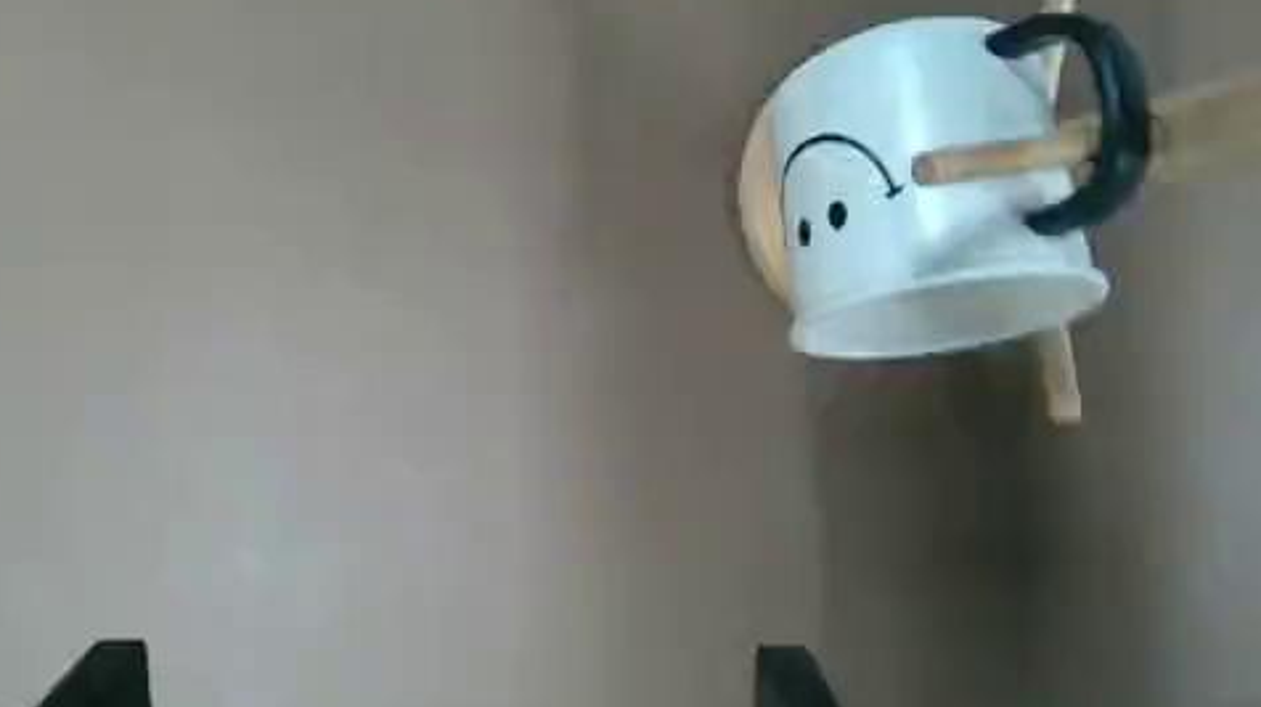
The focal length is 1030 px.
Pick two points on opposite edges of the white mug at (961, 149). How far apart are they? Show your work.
Actual size ≈ 10.7 cm
Edge pixels: (949, 18), (981, 345)
Size in pixels = sqrt((981 - 949)^2 + (345 - 18)^2) = 329 px
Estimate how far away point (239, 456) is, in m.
0.506
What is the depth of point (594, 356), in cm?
50.7
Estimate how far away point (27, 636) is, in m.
0.508
